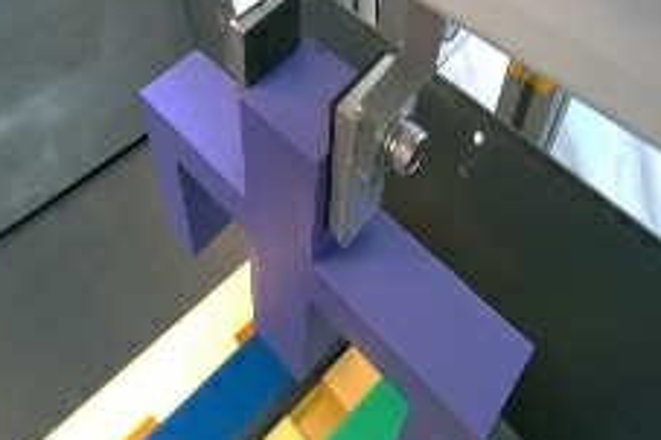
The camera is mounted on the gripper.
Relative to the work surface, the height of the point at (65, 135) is 3.1 centimeters.
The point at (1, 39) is 9.4 centimeters above the work surface.
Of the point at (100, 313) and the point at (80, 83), the point at (80, 83) is higher.
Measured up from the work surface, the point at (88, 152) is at 1.6 centimeters.
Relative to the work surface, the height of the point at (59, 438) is 5.3 centimeters.
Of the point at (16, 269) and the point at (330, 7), the point at (330, 7) is higher.
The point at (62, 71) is 6.3 centimeters above the work surface.
